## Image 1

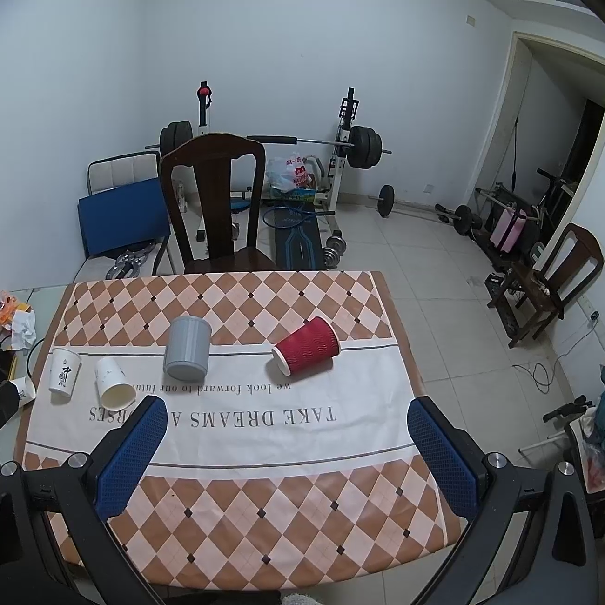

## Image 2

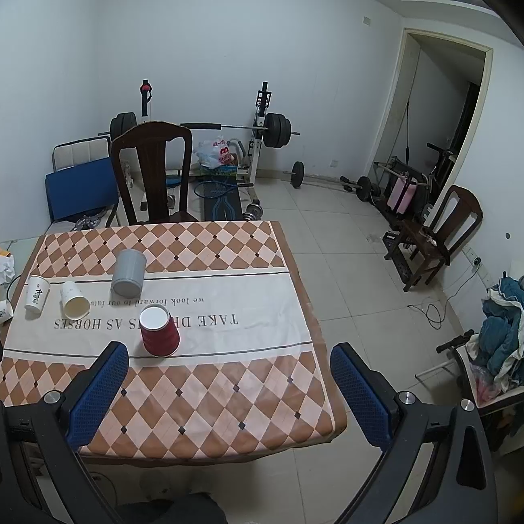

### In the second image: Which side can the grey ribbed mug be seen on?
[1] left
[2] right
[1] left

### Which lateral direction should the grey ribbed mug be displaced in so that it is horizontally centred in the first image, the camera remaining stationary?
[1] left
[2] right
[2] right

